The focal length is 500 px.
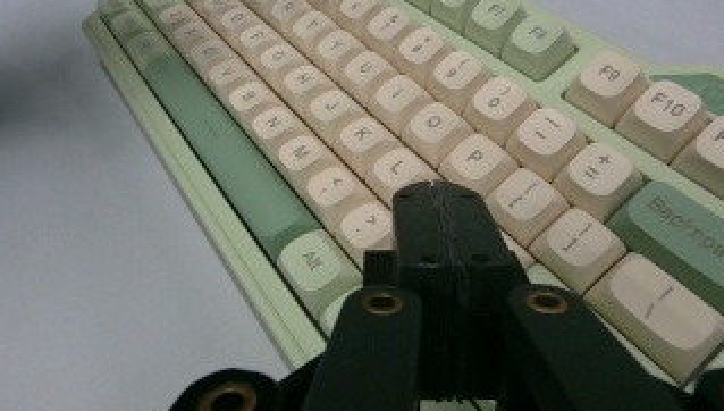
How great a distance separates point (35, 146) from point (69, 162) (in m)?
0.03

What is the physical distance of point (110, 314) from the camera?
0.587ft

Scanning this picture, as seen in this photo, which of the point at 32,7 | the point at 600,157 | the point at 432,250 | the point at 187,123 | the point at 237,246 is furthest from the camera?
the point at 32,7

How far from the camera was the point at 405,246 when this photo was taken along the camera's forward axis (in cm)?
8.2

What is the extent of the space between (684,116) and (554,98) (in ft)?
0.12

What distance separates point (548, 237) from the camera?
0.12m

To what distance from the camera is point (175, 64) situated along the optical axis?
20.6 cm

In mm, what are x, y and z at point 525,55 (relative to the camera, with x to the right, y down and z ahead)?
(52, -48, 154)

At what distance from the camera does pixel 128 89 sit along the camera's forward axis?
0.21m

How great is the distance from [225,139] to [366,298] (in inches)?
4.67

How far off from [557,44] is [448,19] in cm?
4.3

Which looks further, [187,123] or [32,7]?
[32,7]

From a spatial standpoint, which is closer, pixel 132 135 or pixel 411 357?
pixel 411 357

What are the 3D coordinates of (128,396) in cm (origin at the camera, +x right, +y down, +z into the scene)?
(-7.3, 6.0, 16.0)

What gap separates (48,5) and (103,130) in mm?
144

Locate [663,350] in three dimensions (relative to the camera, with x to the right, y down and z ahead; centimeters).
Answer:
(6.6, 3.2, 10.4)

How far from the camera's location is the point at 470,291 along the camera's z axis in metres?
0.07

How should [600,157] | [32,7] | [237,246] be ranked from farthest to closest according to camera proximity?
1. [32,7]
2. [237,246]
3. [600,157]

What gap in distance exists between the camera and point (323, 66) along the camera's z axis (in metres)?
0.19

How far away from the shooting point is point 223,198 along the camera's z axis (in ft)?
0.54

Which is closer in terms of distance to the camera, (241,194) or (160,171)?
(241,194)

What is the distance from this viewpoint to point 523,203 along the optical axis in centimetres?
13.0

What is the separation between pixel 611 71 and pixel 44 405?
0.20 meters
